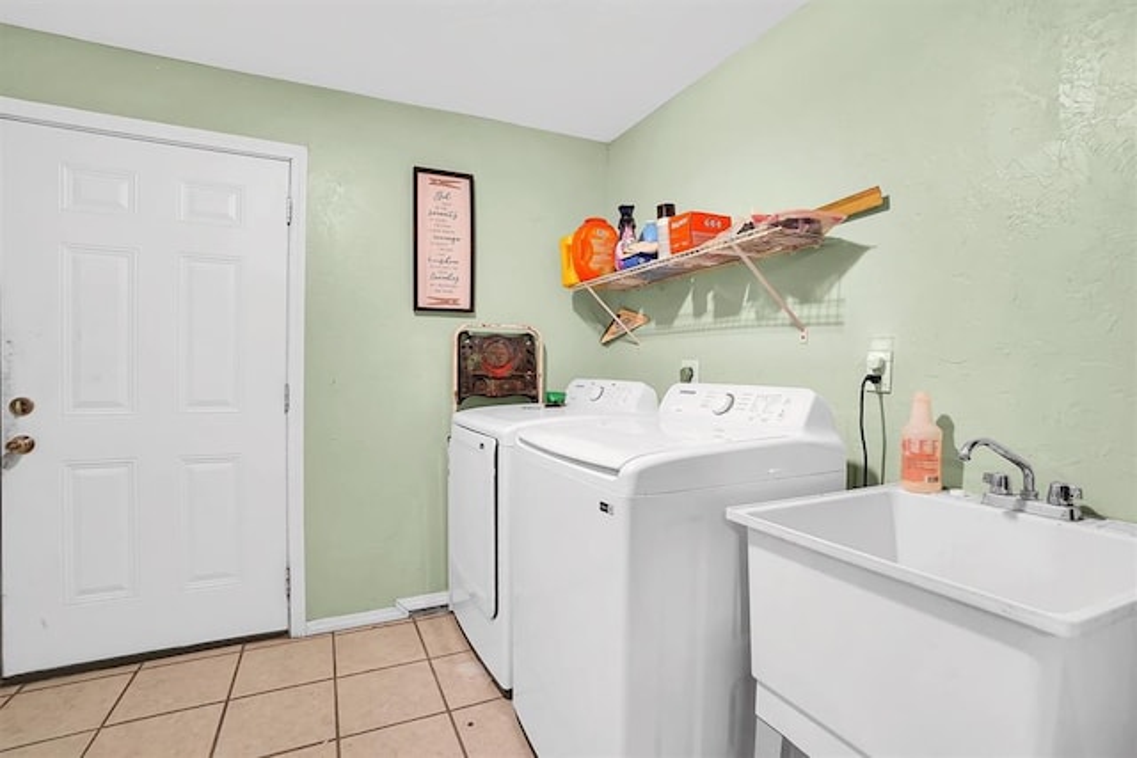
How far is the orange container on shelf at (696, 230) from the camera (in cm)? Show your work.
Opposite edges: (668, 237), (731, 217)
Physical size ≈ 22.6 cm
Apparent size = √((731 − 668)² + (237 − 217)²) = 66 px
Focal length ≈ 550 px
Depth = focal length × physical size ÷ apparent size = 550 × 22.6 ÷ 66 = 188.3 cm
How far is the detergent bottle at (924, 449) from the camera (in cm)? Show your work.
Opposite edges: (922, 392), (921, 492)
Physical size ≈ 24.0 cm
Apparent size = √((922 − 921)² + (492 − 392)²) = 100 px
Depth = focal length × physical size ÷ apparent size = 550 × 24.0 ÷ 100 = 132.0 cm
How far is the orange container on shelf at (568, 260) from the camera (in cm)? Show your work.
Opposite edges: (565, 235), (571, 287)
Physical size ≈ 25.2 cm
Apparent size = √((571 − 565)² + (287 − 235)²) = 52 px
Depth = focal length × physical size ÷ apparent size = 550 × 25.2 ÷ 52 = 266.5 cm
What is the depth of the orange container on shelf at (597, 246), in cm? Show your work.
Opposite edges: (592, 217), (592, 280)
Physical size ≈ 28.6 cm
Apparent size = 280 − 217 = 63 px
Depth = focal length × physical size ÷ apparent size = 550 × 28.6 ÷ 63 = 249.7 cm
